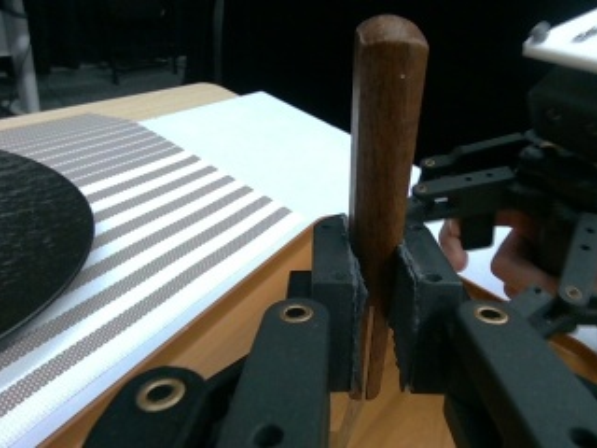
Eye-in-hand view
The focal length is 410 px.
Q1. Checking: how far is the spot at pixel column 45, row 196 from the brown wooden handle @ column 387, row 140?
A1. about 29.3 centimetres

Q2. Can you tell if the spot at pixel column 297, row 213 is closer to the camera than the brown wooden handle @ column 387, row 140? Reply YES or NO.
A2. NO

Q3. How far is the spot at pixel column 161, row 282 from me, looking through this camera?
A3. about 28.1 centimetres

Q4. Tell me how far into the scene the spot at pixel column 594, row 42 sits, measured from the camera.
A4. about 15.1 centimetres

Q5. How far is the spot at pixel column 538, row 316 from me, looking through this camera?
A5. about 13.5 centimetres

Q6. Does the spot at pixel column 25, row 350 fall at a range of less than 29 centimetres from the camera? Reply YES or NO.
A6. YES

